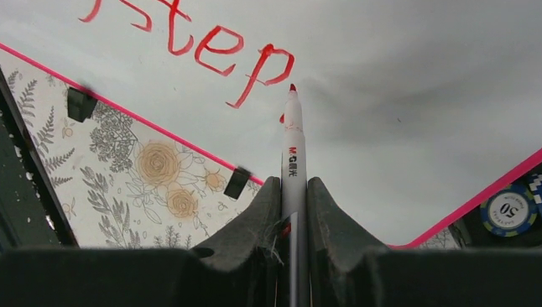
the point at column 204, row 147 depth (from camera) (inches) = 11.4
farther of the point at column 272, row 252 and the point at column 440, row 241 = point at column 440, row 241
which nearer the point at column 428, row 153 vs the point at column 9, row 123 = point at column 428, row 153
